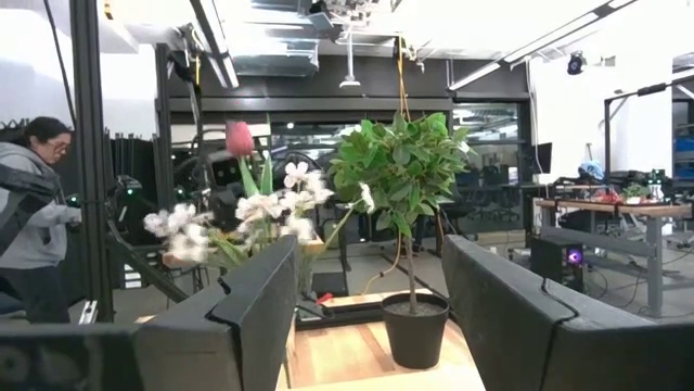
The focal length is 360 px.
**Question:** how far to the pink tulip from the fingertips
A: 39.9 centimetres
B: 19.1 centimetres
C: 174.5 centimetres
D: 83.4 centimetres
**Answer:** A

